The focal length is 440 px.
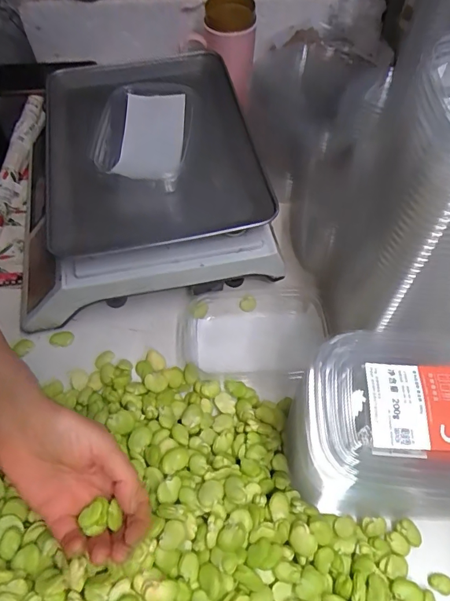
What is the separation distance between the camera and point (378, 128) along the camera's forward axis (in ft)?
1.413

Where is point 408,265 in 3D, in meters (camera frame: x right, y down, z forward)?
(0.137, -0.026, 0.328)

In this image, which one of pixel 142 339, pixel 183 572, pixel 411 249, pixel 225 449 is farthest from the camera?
pixel 142 339

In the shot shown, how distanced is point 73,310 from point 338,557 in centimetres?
36.6

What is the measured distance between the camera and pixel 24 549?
359 millimetres

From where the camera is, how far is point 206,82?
0.576m

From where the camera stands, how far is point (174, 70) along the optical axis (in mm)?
599

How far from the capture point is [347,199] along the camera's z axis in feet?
1.756

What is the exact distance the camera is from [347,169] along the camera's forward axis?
0.505 meters

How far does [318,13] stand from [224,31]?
186 mm

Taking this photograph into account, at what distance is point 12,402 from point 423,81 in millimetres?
356

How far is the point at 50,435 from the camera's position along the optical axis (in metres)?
0.308

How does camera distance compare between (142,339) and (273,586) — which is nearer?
(273,586)

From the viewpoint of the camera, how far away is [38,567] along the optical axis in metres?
0.352

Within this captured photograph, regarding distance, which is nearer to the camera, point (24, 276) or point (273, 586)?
point (273, 586)

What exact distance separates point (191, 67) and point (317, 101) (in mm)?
199

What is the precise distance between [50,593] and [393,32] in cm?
83.7

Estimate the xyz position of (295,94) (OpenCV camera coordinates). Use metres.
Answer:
(0.087, -0.254, 0.539)

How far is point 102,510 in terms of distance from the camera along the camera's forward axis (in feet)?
1.046

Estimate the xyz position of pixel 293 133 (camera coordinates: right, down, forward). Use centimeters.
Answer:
(8.4, -20.5, 53.8)

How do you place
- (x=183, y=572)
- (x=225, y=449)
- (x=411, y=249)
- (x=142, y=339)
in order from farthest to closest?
(x=142, y=339), (x=225, y=449), (x=183, y=572), (x=411, y=249)
